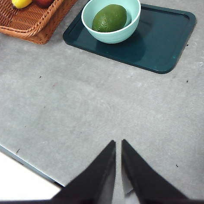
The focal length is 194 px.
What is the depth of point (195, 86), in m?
0.350
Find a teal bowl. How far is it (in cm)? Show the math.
Pixel: (91, 13)
Edges: (81, 20), (138, 20)
Size in pixels = 138 − 81 = 57 px
Physical size ≈ 11.3 cm
Depth = focal length × physical size ÷ size in pixels = 194 × 11.3 ÷ 57 = 38.5 cm
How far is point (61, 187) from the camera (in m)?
0.312
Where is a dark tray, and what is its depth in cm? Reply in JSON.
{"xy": [161, 35], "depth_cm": 41.2}
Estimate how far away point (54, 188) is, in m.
0.311
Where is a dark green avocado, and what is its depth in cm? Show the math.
Pixel: (110, 18)
Edges: (93, 18), (126, 18)
Size in pixels = 126 − 93 = 33 px
Physical size ≈ 6.6 cm
Depth = focal length × physical size ÷ size in pixels = 194 × 6.6 ÷ 33 = 38.8 cm
